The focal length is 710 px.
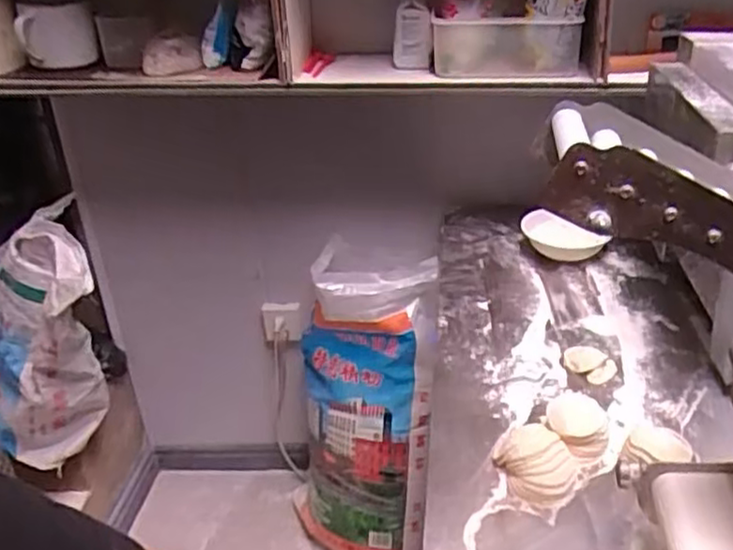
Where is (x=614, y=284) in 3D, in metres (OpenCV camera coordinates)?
(0.431, 0.017, 1.192)

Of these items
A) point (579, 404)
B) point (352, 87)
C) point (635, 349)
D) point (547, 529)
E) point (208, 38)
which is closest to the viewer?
point (547, 529)

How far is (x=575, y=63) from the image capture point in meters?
1.20

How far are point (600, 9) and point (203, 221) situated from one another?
960 mm

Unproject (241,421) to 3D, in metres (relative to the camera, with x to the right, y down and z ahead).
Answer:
(-0.316, 0.377, 1.912)

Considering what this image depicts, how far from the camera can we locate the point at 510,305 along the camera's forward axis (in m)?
1.15

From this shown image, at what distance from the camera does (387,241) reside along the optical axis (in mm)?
1552

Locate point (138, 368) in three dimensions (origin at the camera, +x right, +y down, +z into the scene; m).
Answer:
(-0.570, 0.233, 1.897)

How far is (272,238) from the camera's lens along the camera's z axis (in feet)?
5.28

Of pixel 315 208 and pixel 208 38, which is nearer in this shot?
pixel 208 38

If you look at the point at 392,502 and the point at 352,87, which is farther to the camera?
the point at 392,502

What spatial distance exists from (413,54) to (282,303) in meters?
0.69

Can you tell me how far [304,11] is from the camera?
126.0cm

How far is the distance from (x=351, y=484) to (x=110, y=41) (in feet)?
3.45

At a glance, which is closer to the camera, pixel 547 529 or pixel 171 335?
pixel 547 529

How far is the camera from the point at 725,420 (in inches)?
34.89

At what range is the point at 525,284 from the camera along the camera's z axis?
121.4 cm

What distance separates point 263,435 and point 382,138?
0.94m

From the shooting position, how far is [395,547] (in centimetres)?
160.5

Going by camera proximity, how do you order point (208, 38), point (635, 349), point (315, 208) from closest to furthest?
point (635, 349), point (208, 38), point (315, 208)

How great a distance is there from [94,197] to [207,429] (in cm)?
66.9

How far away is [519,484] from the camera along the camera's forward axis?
818 millimetres

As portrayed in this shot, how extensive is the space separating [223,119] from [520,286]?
2.096 feet
